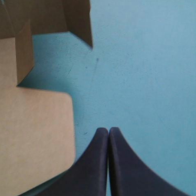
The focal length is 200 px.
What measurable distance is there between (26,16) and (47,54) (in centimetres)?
12.1

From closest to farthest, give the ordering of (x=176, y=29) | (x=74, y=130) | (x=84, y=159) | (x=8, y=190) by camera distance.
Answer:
(x=84, y=159), (x=8, y=190), (x=74, y=130), (x=176, y=29)

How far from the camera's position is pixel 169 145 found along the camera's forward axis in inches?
15.92

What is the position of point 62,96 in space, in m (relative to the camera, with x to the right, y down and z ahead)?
(-0.073, -0.004, 0.421)

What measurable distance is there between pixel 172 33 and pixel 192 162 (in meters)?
0.358

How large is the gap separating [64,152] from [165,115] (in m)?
0.222

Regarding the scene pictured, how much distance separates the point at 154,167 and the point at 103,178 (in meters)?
0.337

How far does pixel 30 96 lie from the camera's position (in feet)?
1.319

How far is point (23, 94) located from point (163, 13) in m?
0.476

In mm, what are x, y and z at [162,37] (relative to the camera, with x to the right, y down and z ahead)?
(179, -170, 559)

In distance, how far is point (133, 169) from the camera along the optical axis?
7.7 centimetres

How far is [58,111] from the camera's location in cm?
40.1

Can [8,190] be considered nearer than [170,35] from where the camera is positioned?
Yes

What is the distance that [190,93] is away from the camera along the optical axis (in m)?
0.475

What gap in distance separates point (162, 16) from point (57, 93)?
0.410 metres

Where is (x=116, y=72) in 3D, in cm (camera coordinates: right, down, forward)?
(4.4, -6.0, 47.4)

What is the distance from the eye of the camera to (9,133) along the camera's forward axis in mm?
360

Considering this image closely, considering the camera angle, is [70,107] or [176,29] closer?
[70,107]

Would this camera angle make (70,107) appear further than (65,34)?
No

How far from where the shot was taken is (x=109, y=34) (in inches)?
21.01

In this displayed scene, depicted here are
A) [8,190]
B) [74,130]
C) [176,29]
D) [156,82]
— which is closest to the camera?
[8,190]

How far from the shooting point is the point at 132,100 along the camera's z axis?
1.451 ft

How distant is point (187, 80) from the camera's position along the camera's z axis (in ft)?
1.620
